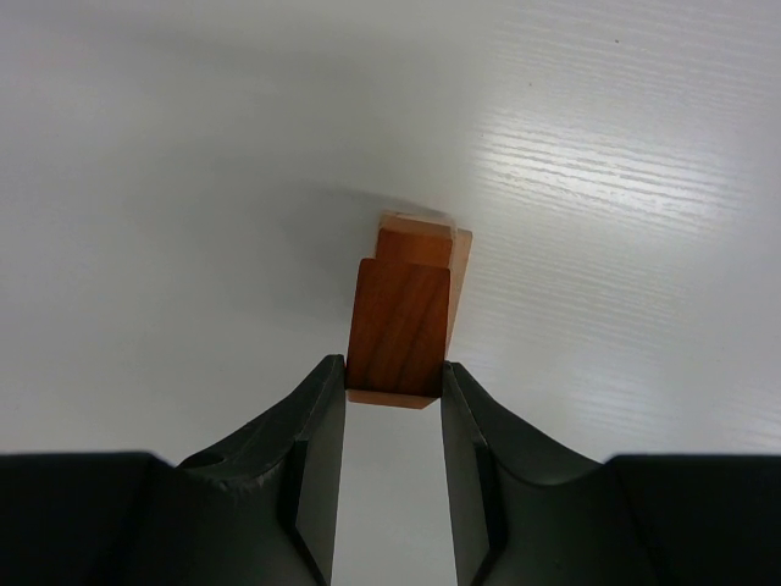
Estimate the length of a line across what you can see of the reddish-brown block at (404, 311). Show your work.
Actual size ~ 3.2 cm
Opposite edges: (354, 302), (452, 321)
Size in pixels = sqrt((452 - 354)**2 + (321 - 302)**2) = 100 px
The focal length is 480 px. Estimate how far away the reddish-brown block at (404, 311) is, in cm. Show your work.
Depth = focal length * actual size / size in pixels = 480 * 3.2 / 100 = 15.4 cm
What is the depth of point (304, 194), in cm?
26.2
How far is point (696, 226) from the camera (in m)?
0.247
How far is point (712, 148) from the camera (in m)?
0.235
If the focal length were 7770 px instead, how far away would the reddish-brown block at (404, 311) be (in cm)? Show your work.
Depth = focal length * actual size / size in pixels = 7770 * 3.2 / 100 = 248.6 cm
